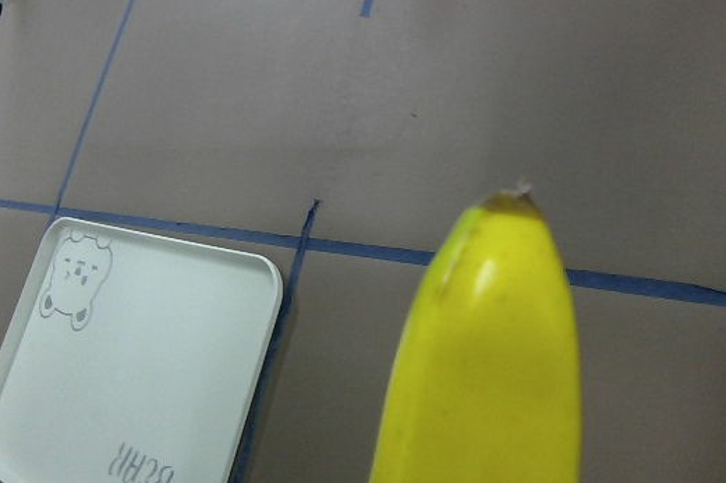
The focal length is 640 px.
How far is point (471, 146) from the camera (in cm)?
45.6
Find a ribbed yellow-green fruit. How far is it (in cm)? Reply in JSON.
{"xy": [475, 472], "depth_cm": 12.2}
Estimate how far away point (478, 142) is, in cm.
45.4
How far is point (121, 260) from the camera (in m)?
0.65
